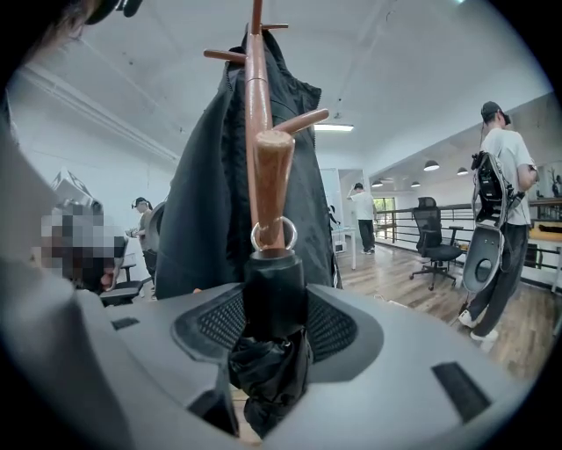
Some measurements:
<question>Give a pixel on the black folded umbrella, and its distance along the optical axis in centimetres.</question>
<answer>(274, 280), 8.0 centimeters</answer>
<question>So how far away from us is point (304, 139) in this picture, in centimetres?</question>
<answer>16.8 centimeters</answer>
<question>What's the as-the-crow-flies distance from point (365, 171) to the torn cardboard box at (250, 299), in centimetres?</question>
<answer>Can't see any torn cardboard box</answer>
